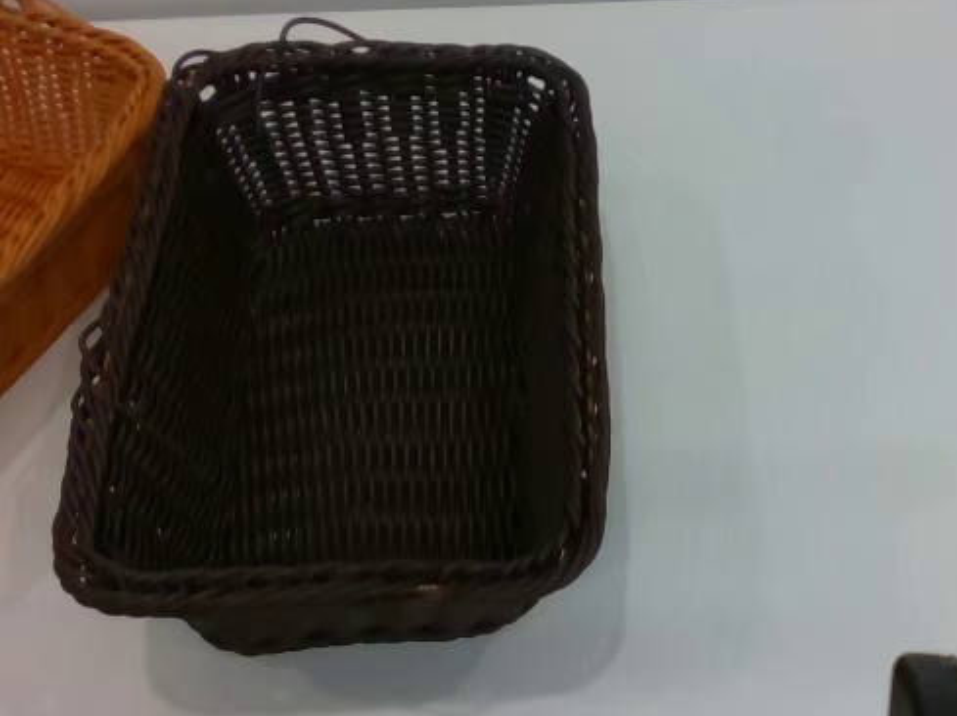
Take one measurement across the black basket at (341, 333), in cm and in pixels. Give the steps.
Physical span ≈ 20.5 cm
Edge pixels: (102, 312), (608, 380)
Span in the image = √((608 − 102)² + (380 − 312)²) = 511 px
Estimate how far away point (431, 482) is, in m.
0.53
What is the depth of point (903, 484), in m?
0.54
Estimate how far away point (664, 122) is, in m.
0.66
